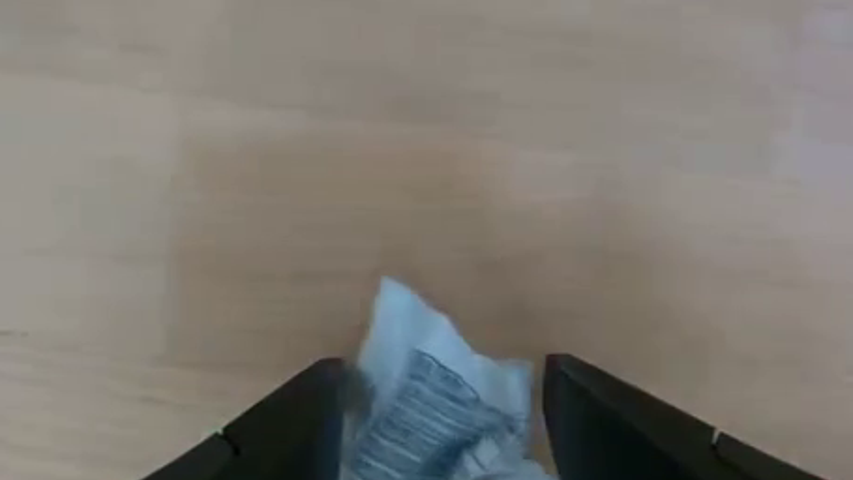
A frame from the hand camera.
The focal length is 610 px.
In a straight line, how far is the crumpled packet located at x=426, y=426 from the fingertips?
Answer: Roughly 9 mm
